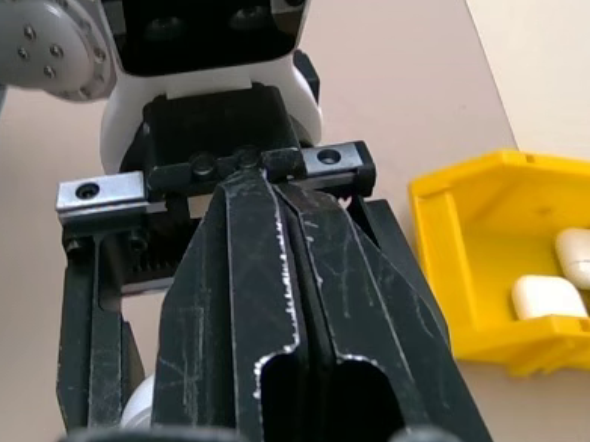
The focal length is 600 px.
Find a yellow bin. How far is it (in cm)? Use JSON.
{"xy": [489, 214], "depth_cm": 38.4}
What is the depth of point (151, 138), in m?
0.140
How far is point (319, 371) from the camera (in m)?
0.061
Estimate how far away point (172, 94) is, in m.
0.147
